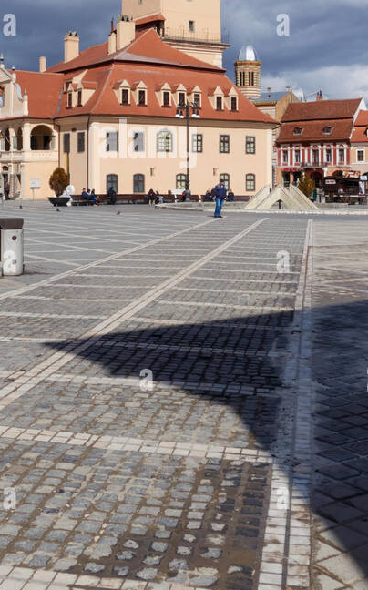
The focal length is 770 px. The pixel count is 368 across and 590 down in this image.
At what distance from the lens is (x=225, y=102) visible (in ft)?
217

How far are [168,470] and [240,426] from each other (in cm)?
108

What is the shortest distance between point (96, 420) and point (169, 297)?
6.29 meters

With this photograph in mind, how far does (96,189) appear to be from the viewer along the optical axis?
58880mm

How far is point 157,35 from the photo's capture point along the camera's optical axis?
222ft

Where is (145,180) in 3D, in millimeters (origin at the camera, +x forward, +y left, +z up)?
(61028, 3083, 9124)

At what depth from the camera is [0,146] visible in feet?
220

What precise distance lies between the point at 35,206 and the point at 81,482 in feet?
159

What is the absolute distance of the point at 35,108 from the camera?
2501 inches

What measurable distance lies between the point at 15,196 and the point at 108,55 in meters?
14.8

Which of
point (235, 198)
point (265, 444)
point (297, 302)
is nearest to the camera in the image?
point (265, 444)

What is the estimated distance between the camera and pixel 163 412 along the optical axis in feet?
21.5

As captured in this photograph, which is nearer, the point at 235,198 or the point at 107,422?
the point at 107,422

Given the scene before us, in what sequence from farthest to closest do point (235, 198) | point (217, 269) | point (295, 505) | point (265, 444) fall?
point (235, 198) → point (217, 269) → point (265, 444) → point (295, 505)

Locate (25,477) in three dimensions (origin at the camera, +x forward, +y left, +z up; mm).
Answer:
(5099, 1012, -1149)

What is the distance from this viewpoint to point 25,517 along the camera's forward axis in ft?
14.9

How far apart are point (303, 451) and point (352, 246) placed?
17.2 metres

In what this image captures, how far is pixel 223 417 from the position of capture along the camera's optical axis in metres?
6.48

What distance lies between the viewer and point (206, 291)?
13199mm

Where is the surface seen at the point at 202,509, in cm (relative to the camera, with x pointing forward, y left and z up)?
(476, -10, -124)

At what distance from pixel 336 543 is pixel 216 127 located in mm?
62288

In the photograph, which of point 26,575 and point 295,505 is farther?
point 295,505

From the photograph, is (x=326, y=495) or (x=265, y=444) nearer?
(x=326, y=495)
